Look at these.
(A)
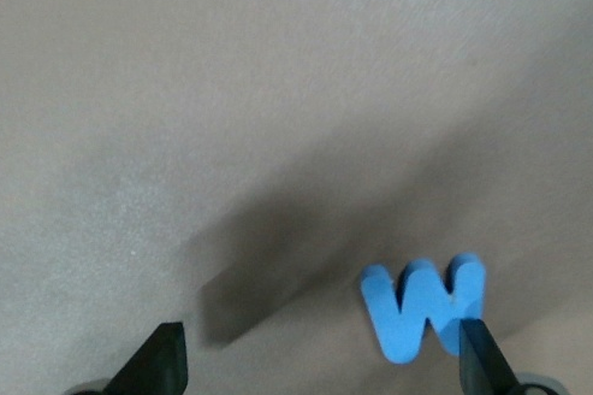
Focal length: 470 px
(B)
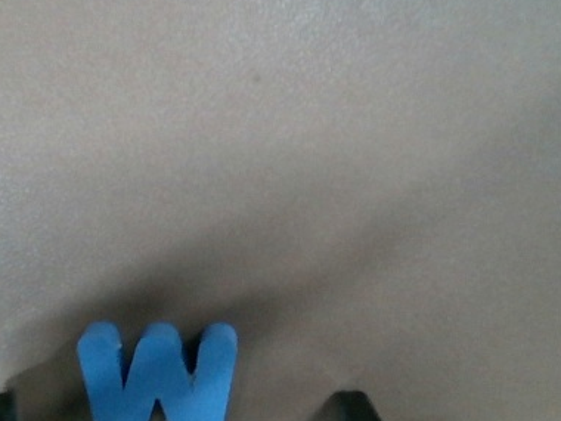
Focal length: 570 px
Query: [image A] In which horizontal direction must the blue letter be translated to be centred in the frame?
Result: left
